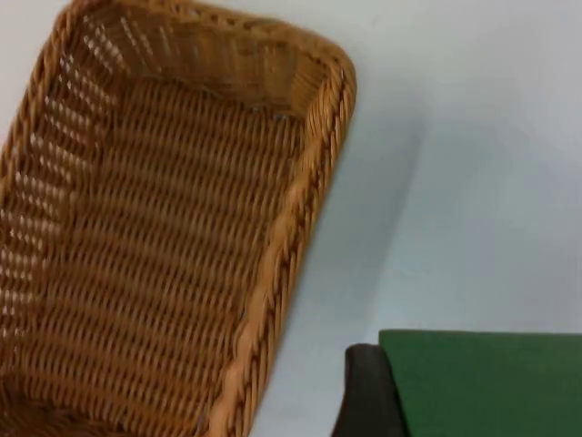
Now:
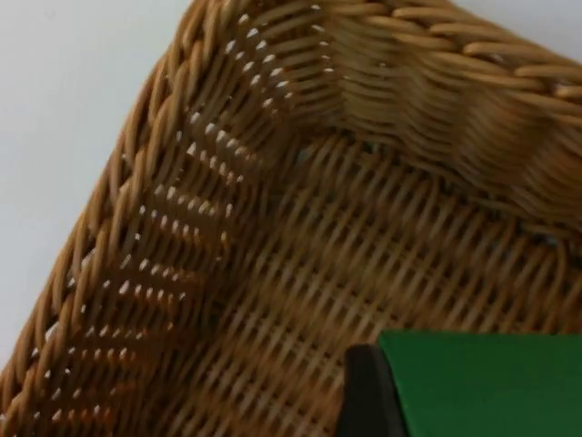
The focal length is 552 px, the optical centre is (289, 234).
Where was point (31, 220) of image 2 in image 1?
out of view
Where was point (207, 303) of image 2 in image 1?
[92, 178]
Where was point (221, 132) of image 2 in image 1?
[83, 77]
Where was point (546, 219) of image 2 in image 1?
[251, 99]
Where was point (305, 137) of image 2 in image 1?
[132, 84]
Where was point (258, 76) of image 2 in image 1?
[98, 48]
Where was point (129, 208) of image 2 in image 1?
[39, 106]
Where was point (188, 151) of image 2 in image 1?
[67, 85]
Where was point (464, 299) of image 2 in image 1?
[223, 146]
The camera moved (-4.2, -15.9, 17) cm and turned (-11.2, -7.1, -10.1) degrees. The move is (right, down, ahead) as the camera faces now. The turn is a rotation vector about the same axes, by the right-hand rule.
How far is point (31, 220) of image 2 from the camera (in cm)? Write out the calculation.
Same point in image 1: out of view, so can't triangulate
Depth ~ 24.3 cm
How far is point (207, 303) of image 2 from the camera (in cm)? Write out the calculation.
Same point in image 1: (92, 178)
Lens distortion: small
Corrected for the turn = (92, 178) rotated by (11.2, 7.1, 10.1) degrees = (181, 41)
Parallax in y = 41 - 303 = -262 px
Pixels from centre = 41 - 234 = -193 px
Depth = (focal length * move down - pixels from centre * move ahead) / parallax = (552 * (-15.9) - (-193) * 17) / (-262) = (-8776.8 - (-3281)) / (-262) = -5495.8 / (-262) = 21.0 cm
